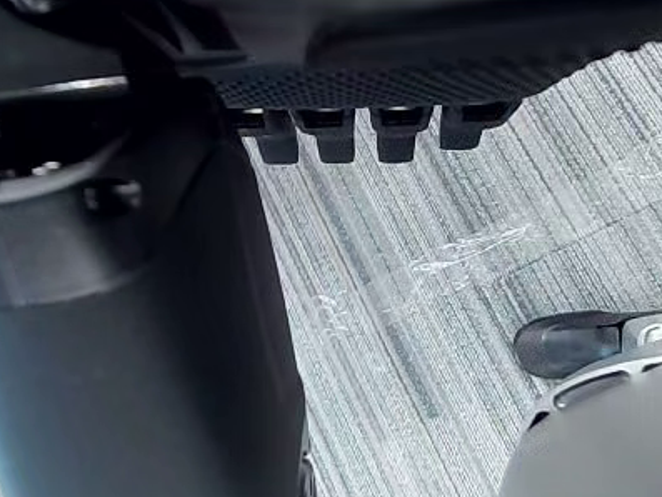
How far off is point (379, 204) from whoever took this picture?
approx. 25.5 inches
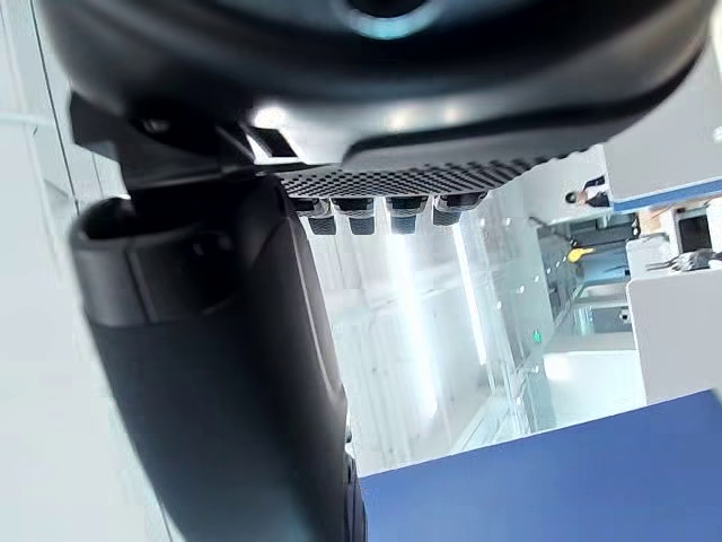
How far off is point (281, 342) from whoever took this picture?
approx. 2.4 inches
